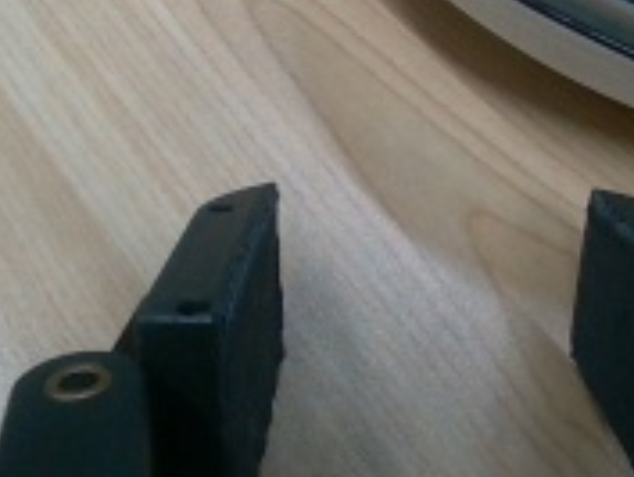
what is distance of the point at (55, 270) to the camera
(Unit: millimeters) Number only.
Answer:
115
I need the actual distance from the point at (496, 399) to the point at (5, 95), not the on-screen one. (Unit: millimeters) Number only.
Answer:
92
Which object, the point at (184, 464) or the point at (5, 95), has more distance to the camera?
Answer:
point at (5, 95)
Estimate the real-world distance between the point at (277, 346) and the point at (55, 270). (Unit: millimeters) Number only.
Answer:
35
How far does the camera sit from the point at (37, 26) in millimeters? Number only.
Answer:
137
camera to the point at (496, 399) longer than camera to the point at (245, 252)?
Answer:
yep
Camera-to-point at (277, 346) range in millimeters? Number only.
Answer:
109
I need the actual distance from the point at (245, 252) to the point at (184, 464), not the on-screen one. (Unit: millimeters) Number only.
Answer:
22
